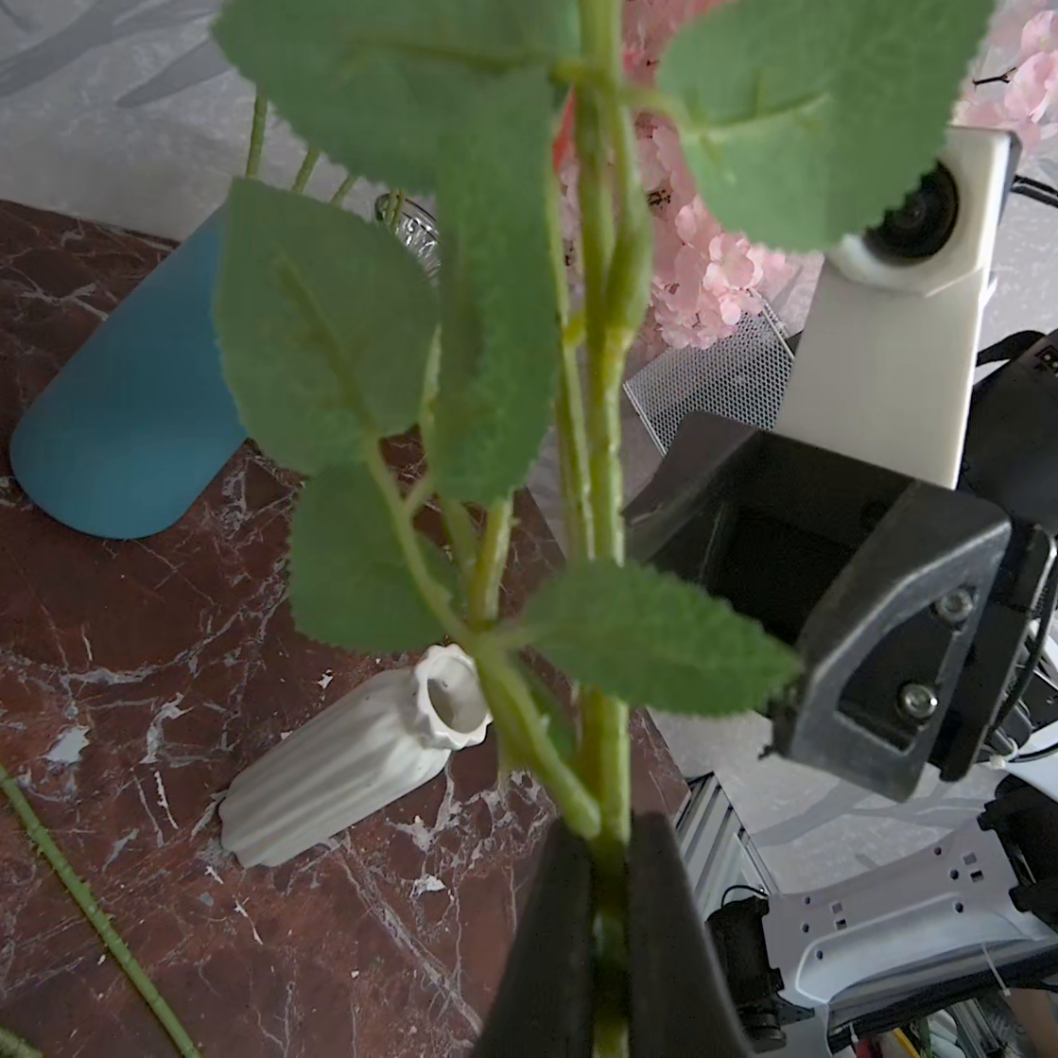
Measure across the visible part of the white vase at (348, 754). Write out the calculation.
True size ≈ 5.7 cm
Edges: (321, 713), (383, 807)
Apparent size = √((383 − 321)² + (807 − 713)²) = 113 px
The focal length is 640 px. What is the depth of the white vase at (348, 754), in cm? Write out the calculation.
Depth = focal length × true size ÷ apparent size = 640 × 5.7 ÷ 113 = 32.3 cm
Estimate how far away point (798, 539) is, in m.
0.17
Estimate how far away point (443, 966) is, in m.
0.44
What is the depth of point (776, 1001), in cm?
49.7
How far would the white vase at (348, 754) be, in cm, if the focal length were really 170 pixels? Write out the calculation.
Depth = focal length × true size ÷ apparent size = 170 × 5.7 ÷ 113 = 8.6 cm
